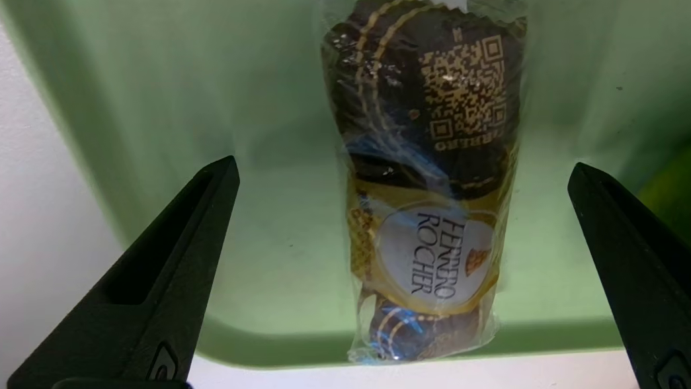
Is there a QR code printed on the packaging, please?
Yes, there is a QR code printed on the packaging.
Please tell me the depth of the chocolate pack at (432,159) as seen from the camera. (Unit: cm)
9.2 centimeters.
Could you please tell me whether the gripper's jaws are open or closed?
They are open.
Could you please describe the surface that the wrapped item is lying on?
It is lying in a pale green tray with raised edges.
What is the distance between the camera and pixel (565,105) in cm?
11.7 centimeters.
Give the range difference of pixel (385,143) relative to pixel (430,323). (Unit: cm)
-2.9 centimeters.
